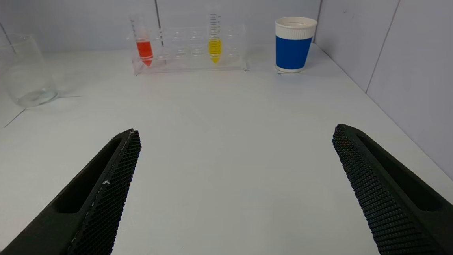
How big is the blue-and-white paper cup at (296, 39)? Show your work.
Real span ≈ 10.7 cm
Edge pixels: (296, 16), (296, 72)
Span in the image = 72 - 16 = 56 px
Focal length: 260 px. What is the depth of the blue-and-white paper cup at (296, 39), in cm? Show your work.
Depth = focal length · real span / span in the image = 260 · 10.7 / 56 = 49.7 cm
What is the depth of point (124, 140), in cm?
11.2
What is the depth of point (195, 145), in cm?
34.5
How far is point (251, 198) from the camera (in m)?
0.27
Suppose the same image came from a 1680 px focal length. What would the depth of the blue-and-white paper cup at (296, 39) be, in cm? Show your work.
Depth = focal length · real span / span in the image = 1680 · 10.7 / 56 = 321.0 cm
